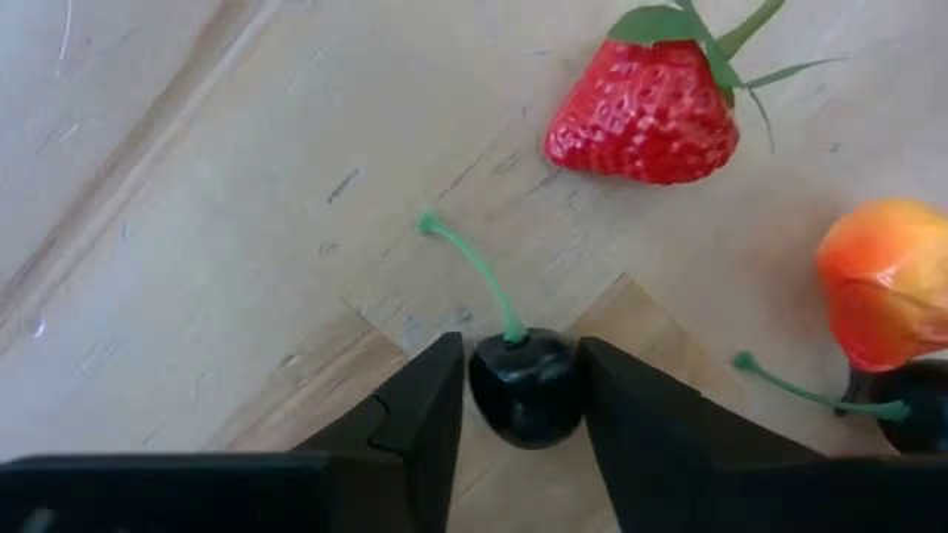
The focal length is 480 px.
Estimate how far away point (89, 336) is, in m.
0.108
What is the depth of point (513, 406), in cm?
9.2
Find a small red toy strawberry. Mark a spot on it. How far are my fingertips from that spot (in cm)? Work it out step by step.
Where the fingertips would meet: pixel (522, 354), depth ≈ 11.0 cm
Small red toy strawberry: pixel (643, 126), depth ≈ 7.9 cm
Ahead = object depth - fingertip depth = 7.9 - 11.0 = -3.1 cm
Right of the fingertips ≈ 1.7 cm
Down from the fingertips ≈ -4.3 cm
Distance = sqrt(ahead^2 + right^2 + down^2) = sqrt((-3.1)^2 + 1.7^2 + (-4.3)^2) = 5.6 cm
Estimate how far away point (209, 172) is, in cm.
10.3
